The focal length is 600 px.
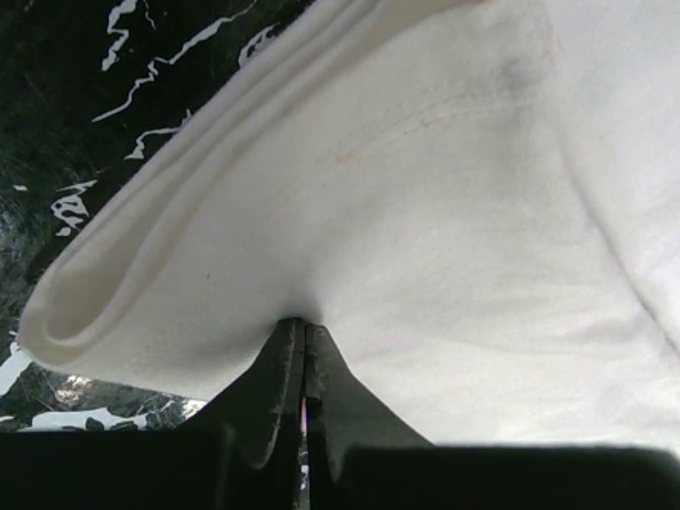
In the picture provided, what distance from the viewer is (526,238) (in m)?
0.143

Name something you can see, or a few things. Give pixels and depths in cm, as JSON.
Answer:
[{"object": "folded hem", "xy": [431, 72], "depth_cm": 10.3}]

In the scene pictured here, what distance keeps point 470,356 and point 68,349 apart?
11.3 centimetres

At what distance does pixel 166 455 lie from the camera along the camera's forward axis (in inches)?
1.31

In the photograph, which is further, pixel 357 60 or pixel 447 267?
pixel 447 267

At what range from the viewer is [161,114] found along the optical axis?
96mm

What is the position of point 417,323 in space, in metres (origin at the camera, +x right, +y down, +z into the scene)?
(0.020, 0.018, 0.158)

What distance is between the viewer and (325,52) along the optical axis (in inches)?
3.74

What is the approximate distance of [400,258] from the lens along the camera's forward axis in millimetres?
137

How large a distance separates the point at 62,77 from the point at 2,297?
0.051 meters

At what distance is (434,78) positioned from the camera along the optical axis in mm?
104

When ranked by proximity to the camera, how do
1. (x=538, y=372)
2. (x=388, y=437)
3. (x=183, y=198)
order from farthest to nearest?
(x=538, y=372), (x=183, y=198), (x=388, y=437)

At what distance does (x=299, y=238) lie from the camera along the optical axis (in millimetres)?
122

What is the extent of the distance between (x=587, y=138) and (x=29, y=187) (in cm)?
11.1

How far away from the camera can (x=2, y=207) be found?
0.099 meters

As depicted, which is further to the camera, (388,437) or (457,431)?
(457,431)

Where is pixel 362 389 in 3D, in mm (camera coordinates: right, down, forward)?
(4, 22, 98)

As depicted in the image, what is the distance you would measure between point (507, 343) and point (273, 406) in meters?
0.107
